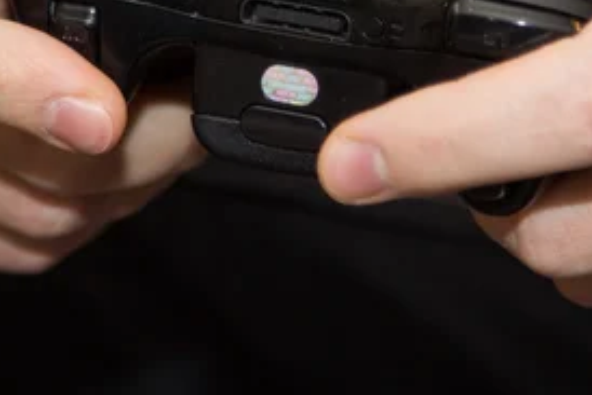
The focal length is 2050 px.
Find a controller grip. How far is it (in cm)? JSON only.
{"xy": [502, 197], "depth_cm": 39.0}
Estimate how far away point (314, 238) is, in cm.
48.8
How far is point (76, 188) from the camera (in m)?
0.432
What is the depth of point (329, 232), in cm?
48.8
